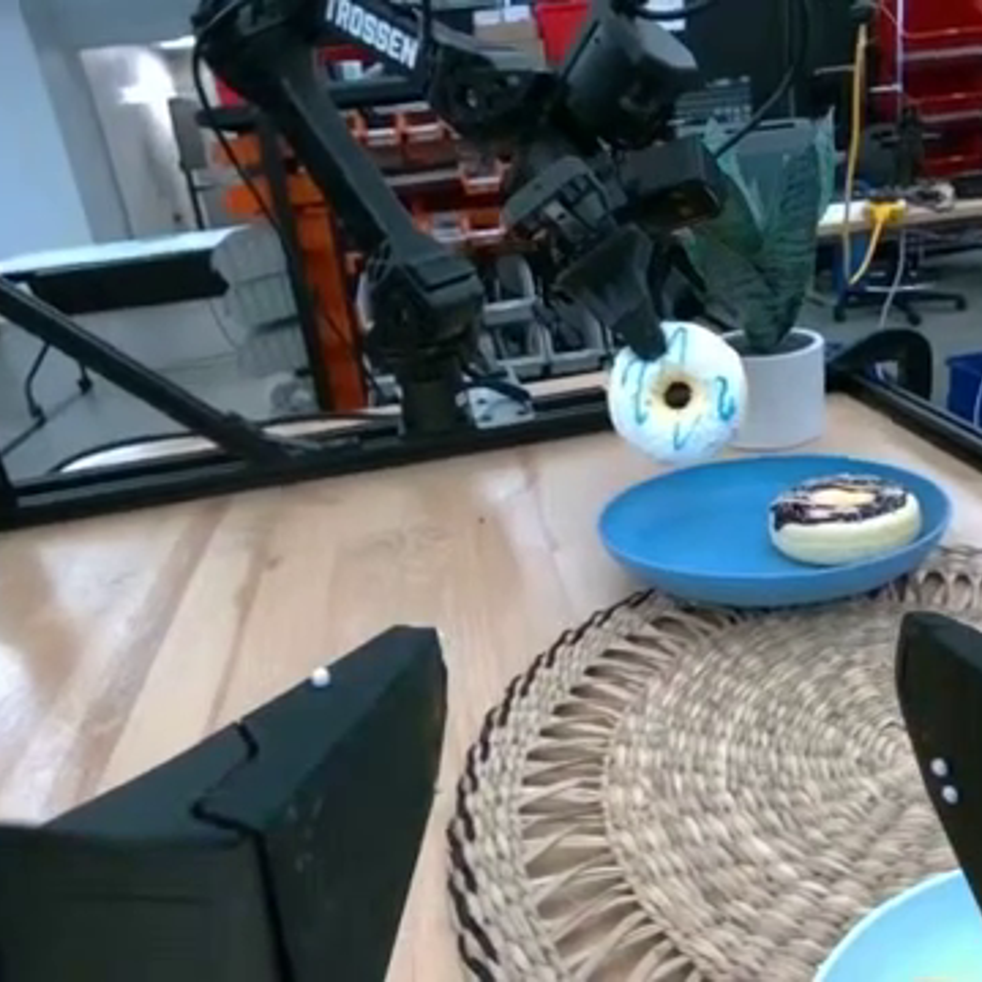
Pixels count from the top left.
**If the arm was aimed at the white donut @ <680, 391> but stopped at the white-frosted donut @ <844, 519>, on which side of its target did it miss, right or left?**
right

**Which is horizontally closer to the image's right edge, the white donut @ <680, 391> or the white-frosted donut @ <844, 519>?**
the white-frosted donut

